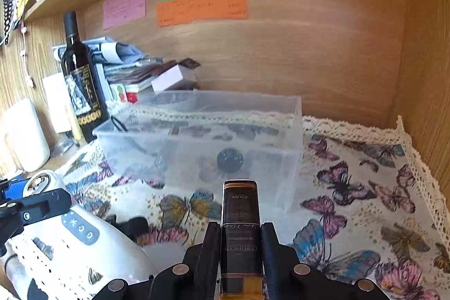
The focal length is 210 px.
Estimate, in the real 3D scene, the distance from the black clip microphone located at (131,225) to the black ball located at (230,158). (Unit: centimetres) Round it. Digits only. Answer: 12
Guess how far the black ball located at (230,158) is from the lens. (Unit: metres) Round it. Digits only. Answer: 0.20
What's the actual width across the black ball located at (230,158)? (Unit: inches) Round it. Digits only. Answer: 1
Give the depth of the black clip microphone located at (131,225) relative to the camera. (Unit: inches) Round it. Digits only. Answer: 7
